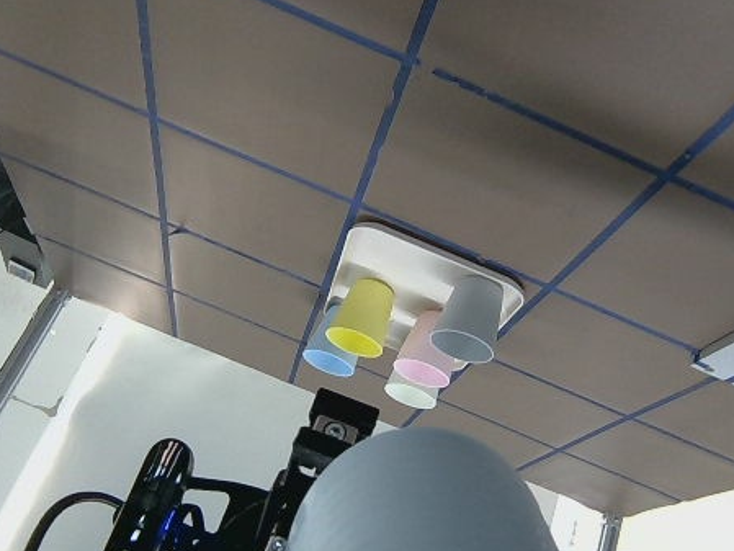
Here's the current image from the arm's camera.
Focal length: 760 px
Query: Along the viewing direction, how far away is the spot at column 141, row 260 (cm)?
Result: 120.7
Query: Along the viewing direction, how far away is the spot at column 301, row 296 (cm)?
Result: 111.7
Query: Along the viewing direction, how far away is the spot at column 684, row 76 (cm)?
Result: 55.0
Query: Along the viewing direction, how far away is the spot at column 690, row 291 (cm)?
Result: 76.9
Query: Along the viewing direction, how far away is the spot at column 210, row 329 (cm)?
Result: 137.9
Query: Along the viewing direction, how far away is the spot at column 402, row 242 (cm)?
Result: 87.7
